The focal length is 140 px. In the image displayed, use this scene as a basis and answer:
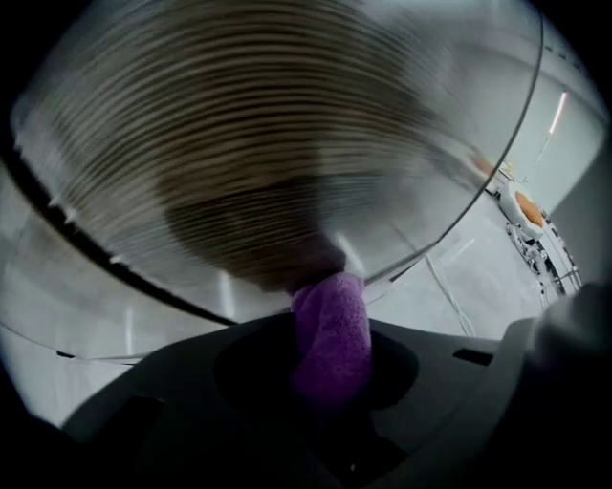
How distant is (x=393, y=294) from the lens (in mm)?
396

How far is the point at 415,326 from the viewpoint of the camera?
1.113ft

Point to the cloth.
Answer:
(331, 332)

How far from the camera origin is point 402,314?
36.1 centimetres

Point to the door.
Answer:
(268, 161)

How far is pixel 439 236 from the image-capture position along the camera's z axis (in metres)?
0.192
